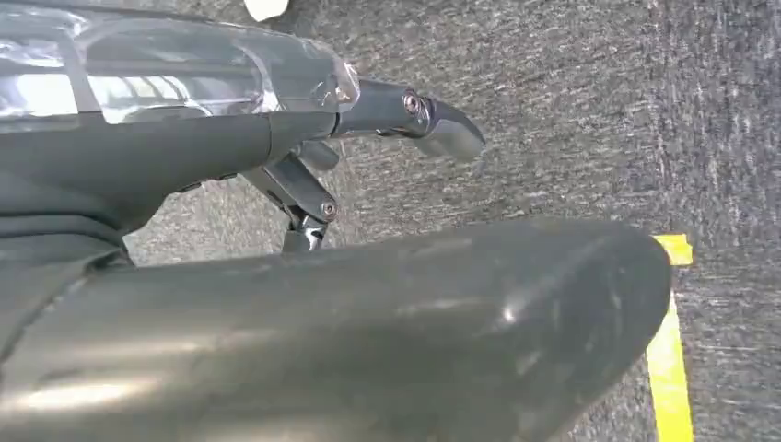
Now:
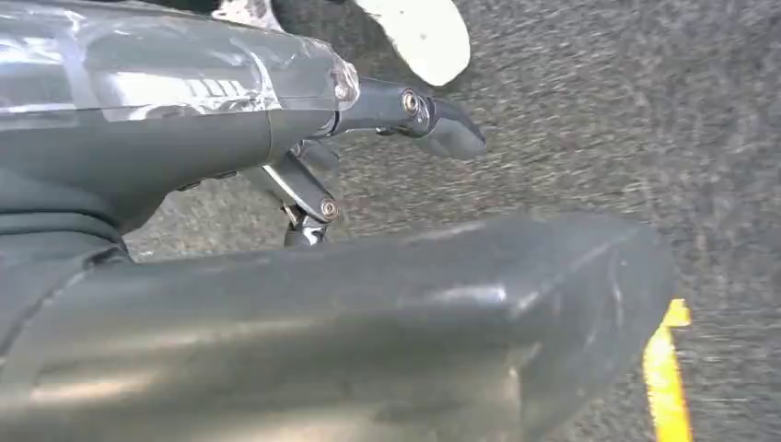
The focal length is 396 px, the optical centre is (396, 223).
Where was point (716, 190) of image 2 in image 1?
out of view
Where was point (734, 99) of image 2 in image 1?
out of view
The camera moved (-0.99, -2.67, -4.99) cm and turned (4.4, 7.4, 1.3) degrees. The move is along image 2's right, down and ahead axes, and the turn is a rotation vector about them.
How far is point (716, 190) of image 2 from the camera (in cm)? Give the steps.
In image 1: out of view, so can't triangulate
Depth ≈ 39.3 cm
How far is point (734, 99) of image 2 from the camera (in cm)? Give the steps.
In image 1: out of view, so can't triangulate
Depth ≈ 37.4 cm
